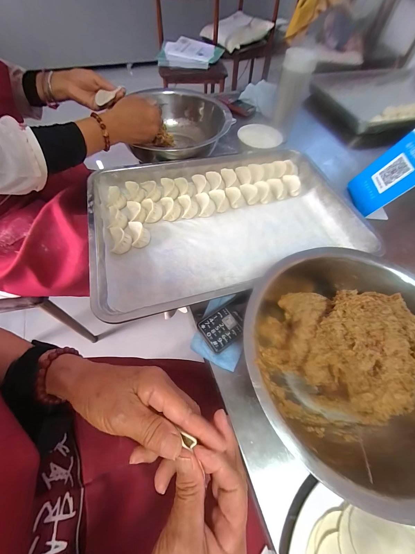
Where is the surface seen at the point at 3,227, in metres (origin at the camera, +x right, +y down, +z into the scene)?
(-0.411, -0.099, 0.450)

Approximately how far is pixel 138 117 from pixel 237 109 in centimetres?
43.5

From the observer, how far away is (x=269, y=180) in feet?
1.686

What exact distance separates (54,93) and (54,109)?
0.039 meters

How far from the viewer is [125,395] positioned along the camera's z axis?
0.639ft

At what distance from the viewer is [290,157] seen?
52.9 centimetres

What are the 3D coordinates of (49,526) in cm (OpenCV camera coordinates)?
(-14.4, 22.6, 20.3)

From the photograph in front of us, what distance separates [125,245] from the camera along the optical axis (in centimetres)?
40.4

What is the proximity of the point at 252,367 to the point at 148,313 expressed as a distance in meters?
0.154

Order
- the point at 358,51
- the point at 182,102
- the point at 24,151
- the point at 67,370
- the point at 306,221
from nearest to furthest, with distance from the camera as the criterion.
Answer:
the point at 67,370, the point at 24,151, the point at 306,221, the point at 182,102, the point at 358,51

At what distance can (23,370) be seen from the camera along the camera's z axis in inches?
9.16

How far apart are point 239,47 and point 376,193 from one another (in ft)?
5.195

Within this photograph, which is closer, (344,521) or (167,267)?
(344,521)

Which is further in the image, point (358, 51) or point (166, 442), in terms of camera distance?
point (358, 51)

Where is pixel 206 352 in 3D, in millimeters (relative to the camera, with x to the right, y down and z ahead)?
(-1, 110, 324)

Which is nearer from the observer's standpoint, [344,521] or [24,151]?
[344,521]

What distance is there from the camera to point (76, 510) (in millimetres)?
226

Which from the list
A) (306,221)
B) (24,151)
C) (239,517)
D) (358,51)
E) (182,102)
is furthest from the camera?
(358,51)

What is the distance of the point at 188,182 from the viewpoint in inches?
19.47

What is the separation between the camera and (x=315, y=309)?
31.1 cm

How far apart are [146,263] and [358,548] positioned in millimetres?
425

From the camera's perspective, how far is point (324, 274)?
0.352 metres

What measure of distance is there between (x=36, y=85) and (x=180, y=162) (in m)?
0.402
